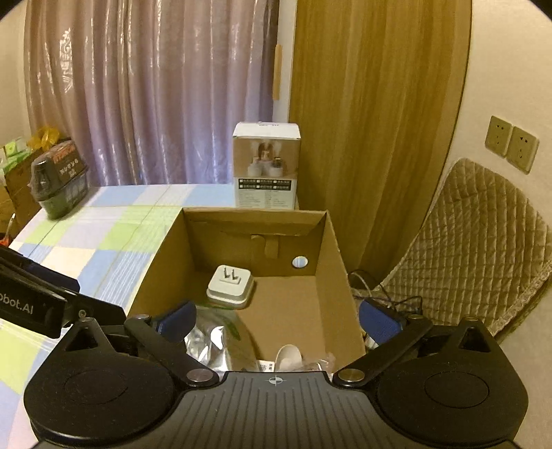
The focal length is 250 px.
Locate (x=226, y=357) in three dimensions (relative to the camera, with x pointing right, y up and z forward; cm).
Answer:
(-4.7, -11.5, 22.9)

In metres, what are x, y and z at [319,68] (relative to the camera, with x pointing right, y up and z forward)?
(0.106, 0.406, 0.514)

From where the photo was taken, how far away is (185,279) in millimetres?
373

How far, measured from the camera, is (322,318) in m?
0.367

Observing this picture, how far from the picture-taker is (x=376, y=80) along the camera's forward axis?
0.526 m

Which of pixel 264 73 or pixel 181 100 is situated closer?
pixel 264 73

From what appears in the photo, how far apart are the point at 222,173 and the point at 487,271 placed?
1.495m

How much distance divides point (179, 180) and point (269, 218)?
143.8 centimetres

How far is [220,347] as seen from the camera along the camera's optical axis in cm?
24.1

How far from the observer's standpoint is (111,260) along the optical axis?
0.441m

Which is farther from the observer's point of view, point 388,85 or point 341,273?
point 388,85

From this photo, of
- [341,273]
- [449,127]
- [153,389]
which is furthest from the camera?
[449,127]

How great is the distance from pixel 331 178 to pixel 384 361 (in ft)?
2.247

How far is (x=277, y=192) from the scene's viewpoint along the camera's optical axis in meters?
0.544

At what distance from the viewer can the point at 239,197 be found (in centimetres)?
55.2

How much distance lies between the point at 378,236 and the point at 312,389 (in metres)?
0.864

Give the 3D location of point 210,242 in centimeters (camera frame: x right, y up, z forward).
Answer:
(-10.0, -0.6, 39.2)

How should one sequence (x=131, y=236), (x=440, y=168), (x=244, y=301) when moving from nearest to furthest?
1. (x=244, y=301)
2. (x=131, y=236)
3. (x=440, y=168)

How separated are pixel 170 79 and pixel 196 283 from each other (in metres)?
1.344

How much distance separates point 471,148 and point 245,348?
2.445 ft

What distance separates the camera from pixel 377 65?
1.642 feet

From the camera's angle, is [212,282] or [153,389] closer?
[153,389]

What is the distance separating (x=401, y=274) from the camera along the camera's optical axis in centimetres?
77.9
